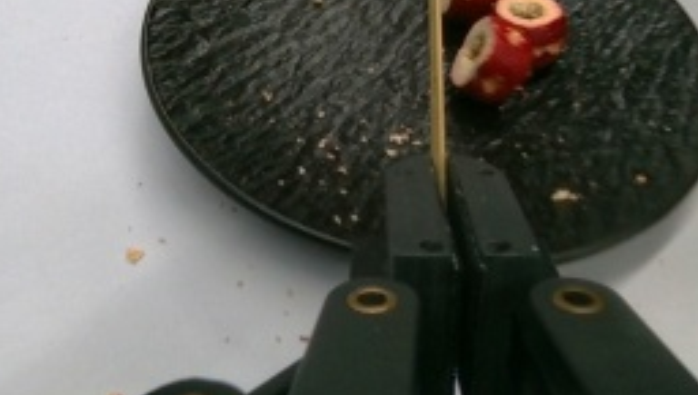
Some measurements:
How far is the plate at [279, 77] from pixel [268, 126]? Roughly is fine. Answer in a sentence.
The distance from the plate at [279, 77] to pixel [268, 126] is 3 centimeters.
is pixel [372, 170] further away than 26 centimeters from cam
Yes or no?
no
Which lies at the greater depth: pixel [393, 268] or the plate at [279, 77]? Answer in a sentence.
Measured from the camera, the farther of pixel [393, 268] and the plate at [279, 77] is the plate at [279, 77].
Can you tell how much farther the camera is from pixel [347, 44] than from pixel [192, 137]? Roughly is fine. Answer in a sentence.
The front-to-back separation from pixel [192, 137] back to pixel [347, 44] is 5 centimeters.
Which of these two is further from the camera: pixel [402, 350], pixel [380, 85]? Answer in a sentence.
Of pixel [402, 350] and pixel [380, 85], the one with the larger depth is pixel [380, 85].
